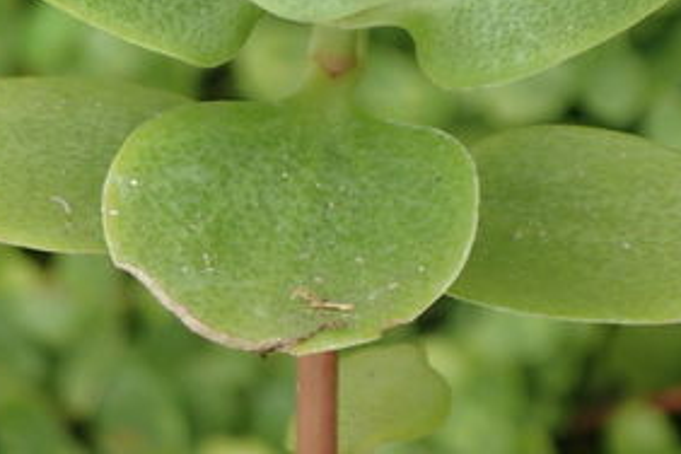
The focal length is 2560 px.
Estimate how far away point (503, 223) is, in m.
0.214
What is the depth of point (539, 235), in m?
0.211
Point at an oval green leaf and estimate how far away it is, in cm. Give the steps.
Pixel: (288, 223)
Endpoints: (105, 213), (472, 233)
Span in the image = √((472 - 105)² + (233 - 213)²) = 368 px
Real span ≈ 2.8 cm
Distance from the camera = focal length · real span / span in the image = 2560 · 2.8 / 368 = 19.5 cm
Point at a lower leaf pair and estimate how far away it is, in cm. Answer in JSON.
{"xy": [332, 208], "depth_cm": 20.1}
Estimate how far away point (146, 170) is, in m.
0.197
